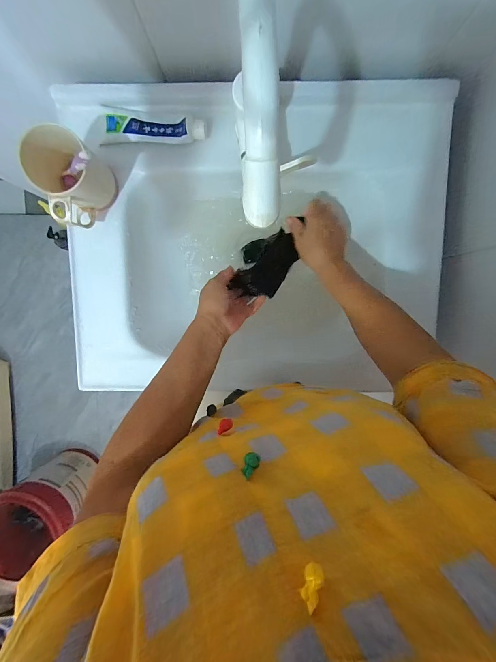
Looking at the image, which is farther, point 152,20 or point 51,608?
point 152,20

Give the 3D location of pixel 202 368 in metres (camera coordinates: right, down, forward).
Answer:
(-0.057, 0.048, 0.371)

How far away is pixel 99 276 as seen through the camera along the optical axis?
19.63 inches

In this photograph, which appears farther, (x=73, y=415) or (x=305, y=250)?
(x=73, y=415)

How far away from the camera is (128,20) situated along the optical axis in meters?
0.370

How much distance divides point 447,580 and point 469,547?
0.070ft

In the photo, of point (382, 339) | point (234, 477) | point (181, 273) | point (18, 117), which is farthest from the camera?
point (18, 117)

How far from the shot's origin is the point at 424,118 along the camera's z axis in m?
0.427

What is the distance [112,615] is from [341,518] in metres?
0.139

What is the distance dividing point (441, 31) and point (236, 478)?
578 millimetres

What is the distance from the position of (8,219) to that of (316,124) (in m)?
1.353

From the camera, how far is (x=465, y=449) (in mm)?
227

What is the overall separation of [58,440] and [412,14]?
68.17 inches

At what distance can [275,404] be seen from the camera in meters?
0.342

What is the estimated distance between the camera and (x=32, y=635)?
0.555ft

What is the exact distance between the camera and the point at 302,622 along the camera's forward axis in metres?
0.145

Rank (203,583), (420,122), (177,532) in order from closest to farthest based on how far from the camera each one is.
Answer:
(203,583), (177,532), (420,122)

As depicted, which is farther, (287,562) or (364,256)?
(364,256)

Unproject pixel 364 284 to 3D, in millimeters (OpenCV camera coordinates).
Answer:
(166, -67, 417)

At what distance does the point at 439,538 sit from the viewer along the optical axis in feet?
0.532

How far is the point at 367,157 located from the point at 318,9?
18.5 cm

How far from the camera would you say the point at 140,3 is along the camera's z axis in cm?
36.1

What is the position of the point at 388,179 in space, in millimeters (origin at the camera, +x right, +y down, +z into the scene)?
(217, -233, 450)
